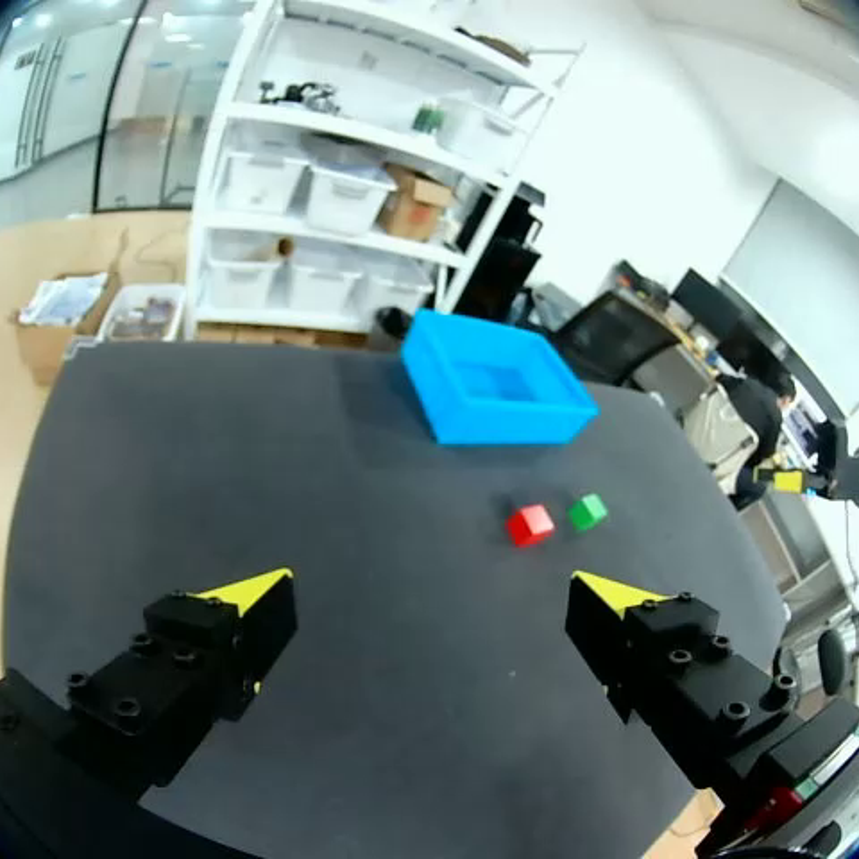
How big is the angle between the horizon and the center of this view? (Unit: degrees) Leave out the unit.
40
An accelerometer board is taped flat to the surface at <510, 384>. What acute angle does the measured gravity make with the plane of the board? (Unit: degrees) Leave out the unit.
87
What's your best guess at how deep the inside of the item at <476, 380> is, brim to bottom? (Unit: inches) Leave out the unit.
2.7
